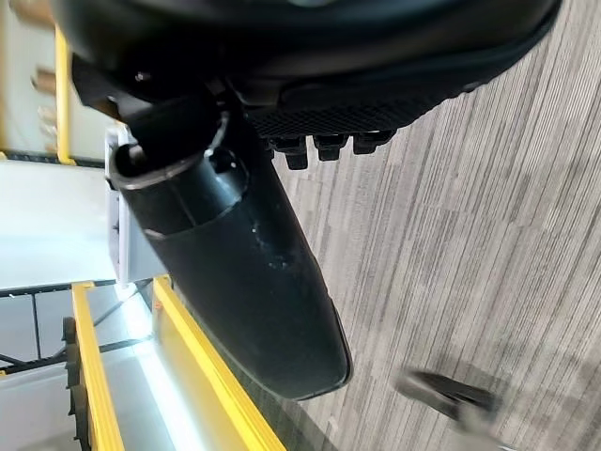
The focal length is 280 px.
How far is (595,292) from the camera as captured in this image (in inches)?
16.48

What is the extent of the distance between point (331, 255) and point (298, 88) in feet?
2.601

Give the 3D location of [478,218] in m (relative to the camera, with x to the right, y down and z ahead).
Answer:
(0.339, -0.029, 0.540)

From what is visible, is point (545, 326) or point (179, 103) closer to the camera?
point (179, 103)

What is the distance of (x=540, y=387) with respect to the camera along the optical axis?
46.9 cm

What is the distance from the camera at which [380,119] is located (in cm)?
7.0

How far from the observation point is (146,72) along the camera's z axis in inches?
2.03

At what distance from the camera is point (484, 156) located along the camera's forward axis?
532mm

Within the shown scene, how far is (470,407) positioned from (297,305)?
0.644m

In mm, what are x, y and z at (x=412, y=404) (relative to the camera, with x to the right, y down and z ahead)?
(255, 386, 641)

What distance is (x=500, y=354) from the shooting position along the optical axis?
20.17 inches

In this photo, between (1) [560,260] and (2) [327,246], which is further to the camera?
(2) [327,246]

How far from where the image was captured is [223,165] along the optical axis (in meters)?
0.060

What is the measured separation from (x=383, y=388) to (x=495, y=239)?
441mm

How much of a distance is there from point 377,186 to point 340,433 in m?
0.695

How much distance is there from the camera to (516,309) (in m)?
0.494

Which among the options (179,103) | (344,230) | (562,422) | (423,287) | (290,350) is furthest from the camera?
(344,230)

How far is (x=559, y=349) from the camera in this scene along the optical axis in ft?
1.478

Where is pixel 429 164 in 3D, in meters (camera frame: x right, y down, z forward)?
(0.279, -0.148, 0.611)

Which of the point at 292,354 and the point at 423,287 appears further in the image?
the point at 423,287

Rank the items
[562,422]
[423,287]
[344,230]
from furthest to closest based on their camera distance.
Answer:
[344,230] → [423,287] → [562,422]

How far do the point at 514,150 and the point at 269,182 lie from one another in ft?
1.929

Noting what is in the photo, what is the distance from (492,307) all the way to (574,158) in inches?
10.87
